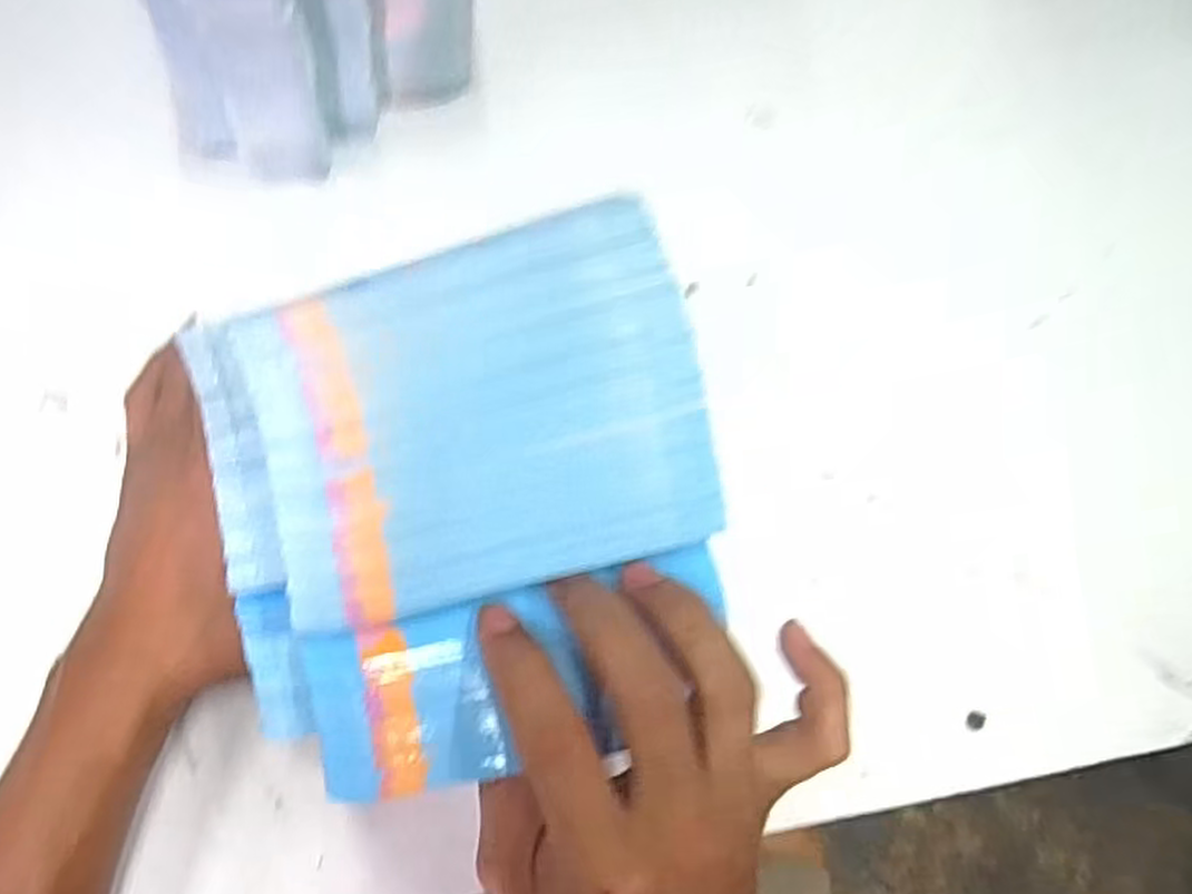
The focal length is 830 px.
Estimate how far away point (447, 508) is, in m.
0.232
